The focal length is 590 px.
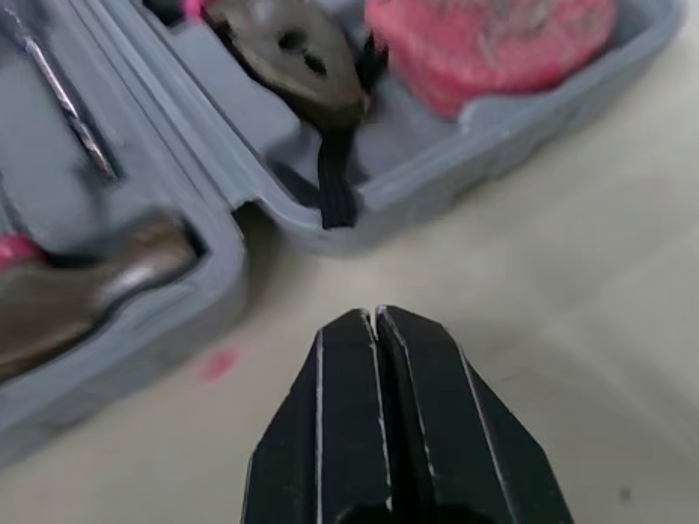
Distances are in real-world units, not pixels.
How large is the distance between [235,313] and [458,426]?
0.074 metres

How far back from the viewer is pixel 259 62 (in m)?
0.154

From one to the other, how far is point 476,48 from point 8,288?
0.121 meters

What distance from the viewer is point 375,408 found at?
0.067 metres

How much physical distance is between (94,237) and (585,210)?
0.377 feet

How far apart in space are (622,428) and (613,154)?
0.068m

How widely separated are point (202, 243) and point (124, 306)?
21 millimetres

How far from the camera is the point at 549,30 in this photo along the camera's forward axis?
0.483 feet

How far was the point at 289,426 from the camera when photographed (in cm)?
6.7

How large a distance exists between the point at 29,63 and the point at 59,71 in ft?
0.035

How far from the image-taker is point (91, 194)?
0.457ft

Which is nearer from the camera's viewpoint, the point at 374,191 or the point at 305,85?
the point at 374,191

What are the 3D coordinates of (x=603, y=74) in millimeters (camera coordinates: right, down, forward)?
(59, -44, 143)

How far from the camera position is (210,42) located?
0.159 metres

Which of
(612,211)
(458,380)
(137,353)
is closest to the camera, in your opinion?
(458,380)

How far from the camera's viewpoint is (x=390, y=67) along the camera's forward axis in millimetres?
157

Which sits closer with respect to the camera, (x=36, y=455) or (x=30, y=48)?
(x=36, y=455)

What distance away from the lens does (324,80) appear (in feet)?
0.493

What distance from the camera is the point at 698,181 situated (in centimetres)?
14.5

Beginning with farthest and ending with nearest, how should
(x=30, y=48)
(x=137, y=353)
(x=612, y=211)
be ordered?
1. (x=30, y=48)
2. (x=612, y=211)
3. (x=137, y=353)

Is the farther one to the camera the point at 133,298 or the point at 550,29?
the point at 550,29

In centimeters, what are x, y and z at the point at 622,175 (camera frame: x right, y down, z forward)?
(6.6, -2.1, 14.7)

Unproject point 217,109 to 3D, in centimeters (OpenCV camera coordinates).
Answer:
(-3.2, -3.7, 14.5)
